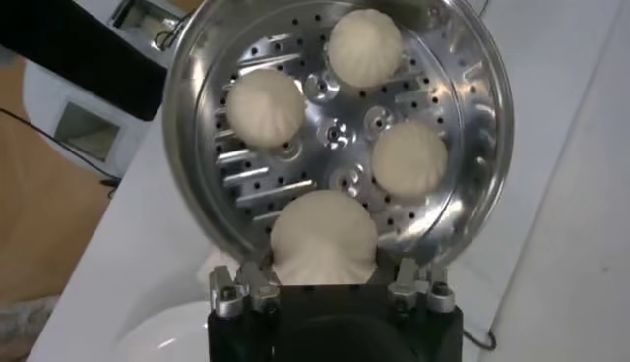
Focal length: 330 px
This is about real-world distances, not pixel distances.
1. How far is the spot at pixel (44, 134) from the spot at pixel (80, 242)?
414 mm
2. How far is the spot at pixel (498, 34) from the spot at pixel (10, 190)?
1534 mm
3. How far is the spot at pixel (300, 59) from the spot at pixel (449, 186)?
190 mm
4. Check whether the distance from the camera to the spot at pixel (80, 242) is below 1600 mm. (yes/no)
yes
